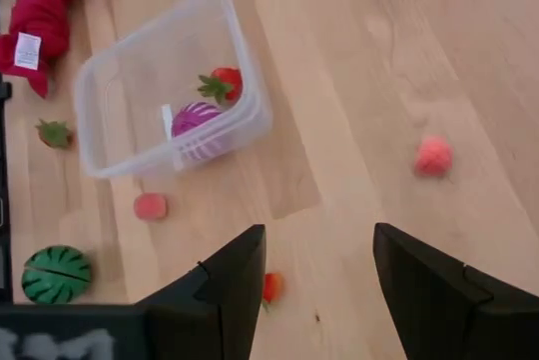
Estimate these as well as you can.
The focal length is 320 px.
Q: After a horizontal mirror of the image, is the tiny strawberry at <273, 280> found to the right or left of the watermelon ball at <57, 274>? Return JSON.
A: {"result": "left"}
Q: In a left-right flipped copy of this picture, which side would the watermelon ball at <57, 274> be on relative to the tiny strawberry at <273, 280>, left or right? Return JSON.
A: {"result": "right"}
